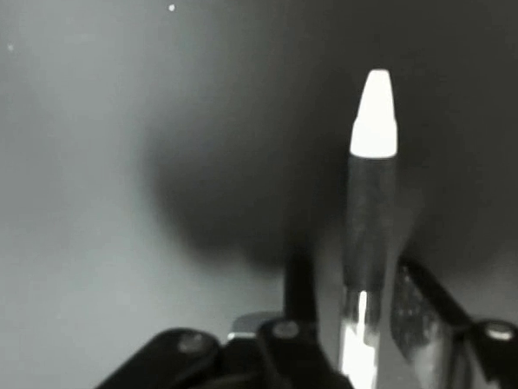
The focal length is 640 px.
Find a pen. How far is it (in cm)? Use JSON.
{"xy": [371, 220], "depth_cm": 16.6}
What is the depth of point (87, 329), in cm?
17.9
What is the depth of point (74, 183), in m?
0.16
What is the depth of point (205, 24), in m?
0.15
